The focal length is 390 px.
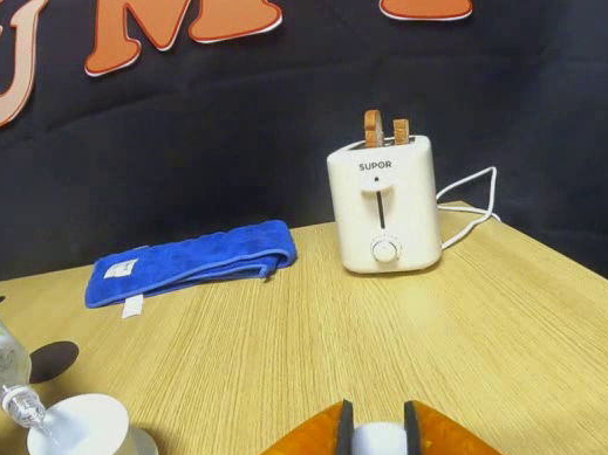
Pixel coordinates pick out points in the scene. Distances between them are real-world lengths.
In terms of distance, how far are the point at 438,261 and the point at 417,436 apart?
0.381 metres

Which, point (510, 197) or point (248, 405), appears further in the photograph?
point (510, 197)

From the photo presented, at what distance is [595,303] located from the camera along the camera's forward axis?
0.872 feet

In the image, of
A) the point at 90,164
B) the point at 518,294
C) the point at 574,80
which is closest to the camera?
the point at 518,294

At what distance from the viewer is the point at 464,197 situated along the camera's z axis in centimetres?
66.8

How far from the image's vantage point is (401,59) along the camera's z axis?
562 mm

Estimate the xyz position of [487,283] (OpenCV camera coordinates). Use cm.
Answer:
(19.7, 6.9, 36.5)

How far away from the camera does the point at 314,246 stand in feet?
1.954

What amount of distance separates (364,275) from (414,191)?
13.6 centimetres

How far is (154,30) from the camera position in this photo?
1.745 ft

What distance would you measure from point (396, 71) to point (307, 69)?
150mm

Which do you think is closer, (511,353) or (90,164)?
(511,353)

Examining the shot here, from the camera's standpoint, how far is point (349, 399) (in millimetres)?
240

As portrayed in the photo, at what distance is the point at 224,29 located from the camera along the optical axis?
0.541 metres

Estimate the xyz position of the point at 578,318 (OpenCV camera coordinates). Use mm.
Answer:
(237, 91, 254)

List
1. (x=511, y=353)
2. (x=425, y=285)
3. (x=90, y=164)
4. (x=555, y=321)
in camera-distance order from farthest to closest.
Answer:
(x=90, y=164)
(x=425, y=285)
(x=555, y=321)
(x=511, y=353)

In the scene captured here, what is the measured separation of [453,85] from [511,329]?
50.0 cm

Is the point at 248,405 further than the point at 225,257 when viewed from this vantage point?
No

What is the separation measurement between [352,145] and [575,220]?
1.460 feet

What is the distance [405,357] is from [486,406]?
0.088 metres

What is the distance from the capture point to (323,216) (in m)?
0.686

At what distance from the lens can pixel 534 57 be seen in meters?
0.532

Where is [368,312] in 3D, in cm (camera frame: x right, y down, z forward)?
(6.3, 9.8, 36.4)
